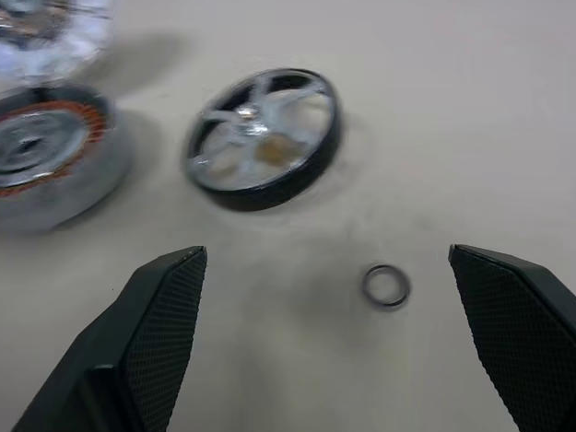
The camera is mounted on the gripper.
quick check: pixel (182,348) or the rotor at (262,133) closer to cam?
Pixel (182,348)
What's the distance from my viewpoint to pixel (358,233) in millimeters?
163 millimetres
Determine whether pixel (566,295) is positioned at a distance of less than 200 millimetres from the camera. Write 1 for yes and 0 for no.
1
